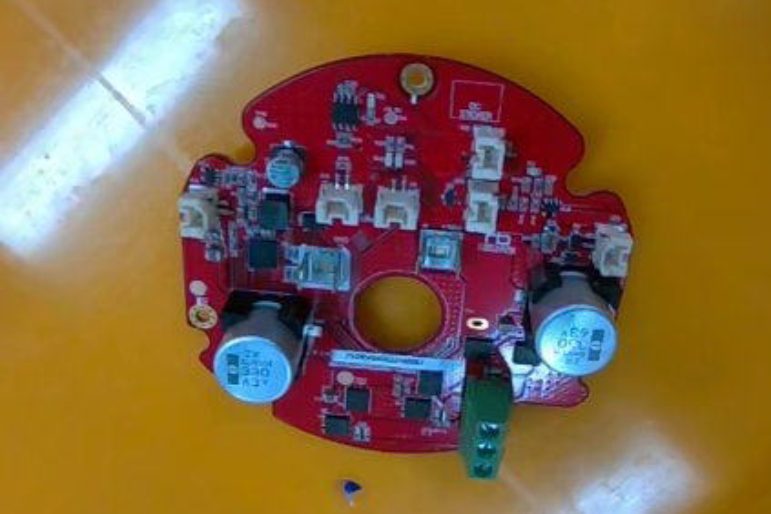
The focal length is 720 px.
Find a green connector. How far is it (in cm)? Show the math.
Location: (483, 411)
Opposite edges: (477, 478), (490, 377)
Size in the image = sqrt((490 - 477)**2 + (478 - 377)**2) = 102 px
Physical size ~ 2.1 cm
Depth = focal length * physical size / size in the image = 720 * 2.1 / 102 = 14.8 cm
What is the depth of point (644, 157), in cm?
15.0
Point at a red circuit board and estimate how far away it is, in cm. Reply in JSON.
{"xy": [363, 123], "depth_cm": 13.6}
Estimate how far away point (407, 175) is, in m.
0.139
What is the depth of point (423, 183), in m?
0.140
